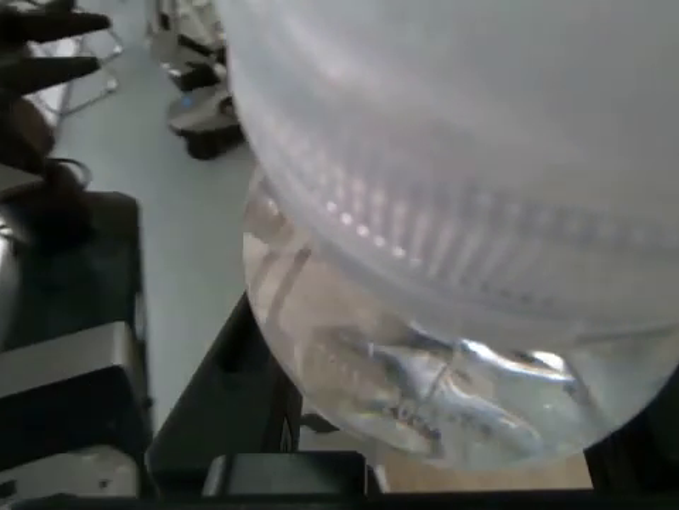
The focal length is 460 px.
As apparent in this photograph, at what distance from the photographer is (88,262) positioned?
552mm

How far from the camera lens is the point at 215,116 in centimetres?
178.0

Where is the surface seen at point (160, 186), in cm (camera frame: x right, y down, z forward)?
(-72.3, -28.1, 195.8)

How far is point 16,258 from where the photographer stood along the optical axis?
0.560 meters

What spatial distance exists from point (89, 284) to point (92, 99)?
2.474 meters

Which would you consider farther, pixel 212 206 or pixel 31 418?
pixel 212 206

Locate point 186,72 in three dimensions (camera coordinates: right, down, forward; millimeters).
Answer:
(-597, -716, 1873)

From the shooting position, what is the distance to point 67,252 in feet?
1.834

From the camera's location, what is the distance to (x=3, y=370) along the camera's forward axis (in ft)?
1.583

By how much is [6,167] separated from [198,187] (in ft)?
4.856

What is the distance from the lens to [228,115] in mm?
1811

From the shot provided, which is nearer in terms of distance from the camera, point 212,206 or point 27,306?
point 27,306

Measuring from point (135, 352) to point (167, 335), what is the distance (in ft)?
3.540

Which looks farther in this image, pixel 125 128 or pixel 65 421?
pixel 125 128

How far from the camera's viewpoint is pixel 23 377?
47.4cm

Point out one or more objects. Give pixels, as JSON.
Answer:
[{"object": "bottle", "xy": [500, 184]}]

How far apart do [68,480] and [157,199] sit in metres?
1.634

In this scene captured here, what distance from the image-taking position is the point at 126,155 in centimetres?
217.4
